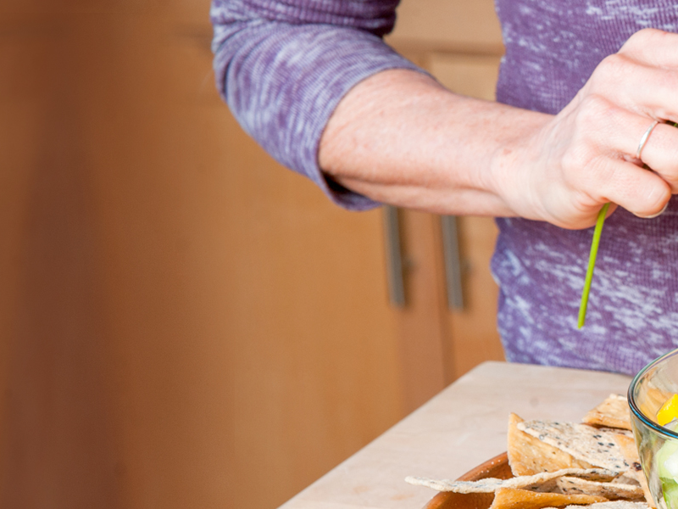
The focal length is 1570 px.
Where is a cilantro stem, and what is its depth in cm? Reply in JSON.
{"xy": [591, 263], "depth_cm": 82.4}
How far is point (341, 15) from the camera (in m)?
1.064
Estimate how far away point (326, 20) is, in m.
1.065
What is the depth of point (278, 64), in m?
1.038
